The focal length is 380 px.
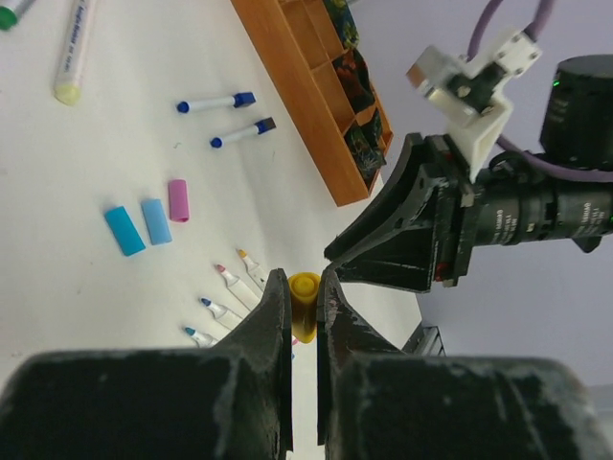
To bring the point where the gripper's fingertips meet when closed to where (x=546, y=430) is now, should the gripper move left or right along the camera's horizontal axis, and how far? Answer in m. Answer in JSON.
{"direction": "right", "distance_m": 0.021}

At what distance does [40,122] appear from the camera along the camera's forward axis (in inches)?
8.19

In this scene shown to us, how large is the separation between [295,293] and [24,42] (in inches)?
8.75

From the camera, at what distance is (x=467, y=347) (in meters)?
0.771

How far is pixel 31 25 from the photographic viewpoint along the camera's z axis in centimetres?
21.8

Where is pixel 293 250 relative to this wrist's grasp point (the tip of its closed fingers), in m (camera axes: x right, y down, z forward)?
(-0.018, 0.003, 0.249)

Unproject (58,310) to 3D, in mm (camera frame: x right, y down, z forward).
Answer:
(-132, 42, 192)

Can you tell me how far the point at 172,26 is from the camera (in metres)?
0.323

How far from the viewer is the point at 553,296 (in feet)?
2.255

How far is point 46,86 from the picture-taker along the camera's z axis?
8.50 inches

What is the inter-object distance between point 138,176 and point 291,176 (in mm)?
205

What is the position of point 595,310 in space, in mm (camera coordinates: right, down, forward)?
(506, 144, 660)

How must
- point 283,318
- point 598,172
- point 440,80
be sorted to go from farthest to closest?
point 598,172 → point 440,80 → point 283,318

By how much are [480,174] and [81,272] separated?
0.256m

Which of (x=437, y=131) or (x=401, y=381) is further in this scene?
(x=437, y=131)

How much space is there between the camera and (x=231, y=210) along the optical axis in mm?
329

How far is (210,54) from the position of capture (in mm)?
359

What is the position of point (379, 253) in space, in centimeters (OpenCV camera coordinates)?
(5.0, 1.8, 28.0)

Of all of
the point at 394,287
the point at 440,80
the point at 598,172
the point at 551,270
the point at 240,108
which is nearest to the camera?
the point at 440,80

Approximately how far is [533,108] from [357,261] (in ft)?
1.881

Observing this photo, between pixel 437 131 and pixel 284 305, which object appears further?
pixel 437 131

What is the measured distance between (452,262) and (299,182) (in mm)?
230

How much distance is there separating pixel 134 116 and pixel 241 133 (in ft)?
0.370

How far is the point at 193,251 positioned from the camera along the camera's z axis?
280 millimetres

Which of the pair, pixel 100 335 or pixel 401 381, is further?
pixel 100 335

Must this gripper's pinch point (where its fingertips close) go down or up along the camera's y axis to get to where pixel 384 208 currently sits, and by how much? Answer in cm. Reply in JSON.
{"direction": "up", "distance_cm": 3.5}

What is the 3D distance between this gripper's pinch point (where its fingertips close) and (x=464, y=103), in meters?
0.138
